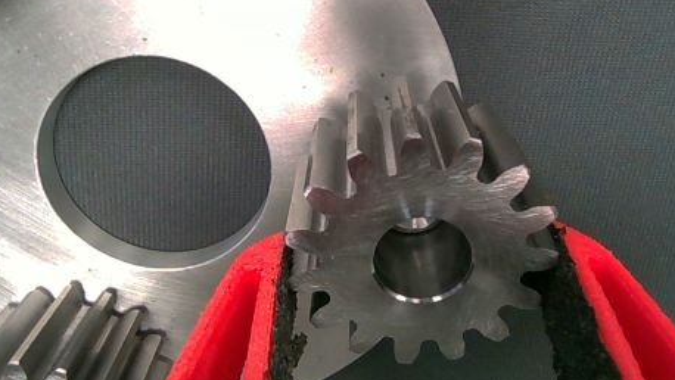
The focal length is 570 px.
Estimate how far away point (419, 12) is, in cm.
11.7
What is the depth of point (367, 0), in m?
0.12
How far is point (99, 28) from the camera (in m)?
0.12
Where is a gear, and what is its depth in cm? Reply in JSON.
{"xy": [416, 252], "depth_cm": 9.2}
